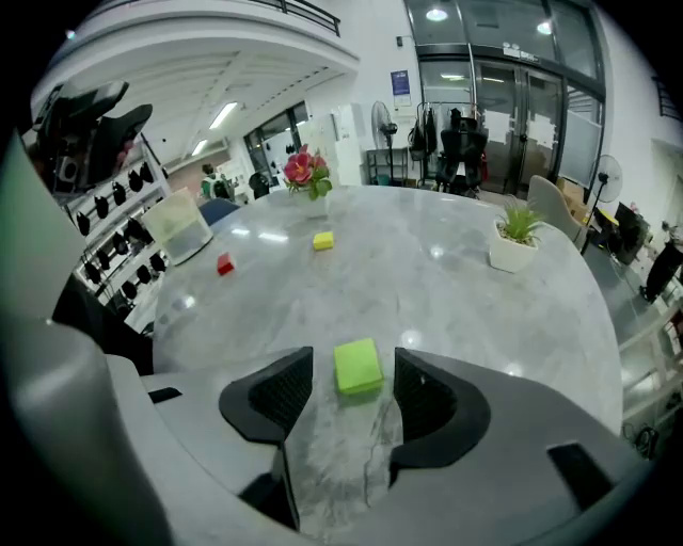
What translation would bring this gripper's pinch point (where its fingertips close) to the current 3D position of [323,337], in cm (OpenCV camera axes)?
(-1.9, 1.2, 4.4)

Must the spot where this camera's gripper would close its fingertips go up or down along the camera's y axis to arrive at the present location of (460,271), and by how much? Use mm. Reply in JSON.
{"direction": "up", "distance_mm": 53}

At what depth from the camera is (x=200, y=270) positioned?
0.303 meters

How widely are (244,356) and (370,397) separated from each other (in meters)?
0.135

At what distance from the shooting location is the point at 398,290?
0.579 feet

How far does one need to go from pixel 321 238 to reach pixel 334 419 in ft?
0.768

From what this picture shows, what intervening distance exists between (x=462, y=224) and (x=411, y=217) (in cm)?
9.8

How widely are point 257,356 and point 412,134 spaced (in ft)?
11.099

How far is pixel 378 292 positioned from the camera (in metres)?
0.179

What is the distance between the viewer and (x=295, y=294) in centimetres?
19.8

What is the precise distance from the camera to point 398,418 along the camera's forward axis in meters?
0.090

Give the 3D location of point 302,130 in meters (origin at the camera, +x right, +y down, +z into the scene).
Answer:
(-1.013, -2.983, 2.681)

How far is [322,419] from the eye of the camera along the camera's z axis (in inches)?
3.83

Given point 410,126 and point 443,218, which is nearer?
point 443,218

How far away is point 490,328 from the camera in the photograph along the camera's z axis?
121mm

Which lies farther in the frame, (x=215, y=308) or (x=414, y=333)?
(x=215, y=308)

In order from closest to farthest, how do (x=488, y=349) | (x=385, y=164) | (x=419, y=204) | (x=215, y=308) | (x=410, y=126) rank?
1. (x=488, y=349)
2. (x=215, y=308)
3. (x=419, y=204)
4. (x=410, y=126)
5. (x=385, y=164)

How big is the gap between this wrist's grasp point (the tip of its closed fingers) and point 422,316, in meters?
0.089

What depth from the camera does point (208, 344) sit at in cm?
15.6

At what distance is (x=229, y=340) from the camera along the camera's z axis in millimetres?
159

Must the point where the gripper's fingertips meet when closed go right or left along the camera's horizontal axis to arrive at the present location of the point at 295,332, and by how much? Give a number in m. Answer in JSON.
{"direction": "left", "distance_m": 0.052}

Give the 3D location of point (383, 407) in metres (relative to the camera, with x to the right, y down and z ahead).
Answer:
(0.025, 0.103, 0.098)

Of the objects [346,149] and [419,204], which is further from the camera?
[346,149]

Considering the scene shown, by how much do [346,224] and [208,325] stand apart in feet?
0.960

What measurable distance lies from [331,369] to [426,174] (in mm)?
3659

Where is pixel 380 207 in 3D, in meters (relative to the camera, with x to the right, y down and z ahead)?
(0.069, -0.148, 0.353)

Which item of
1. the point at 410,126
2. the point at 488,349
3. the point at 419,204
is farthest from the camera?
the point at 410,126
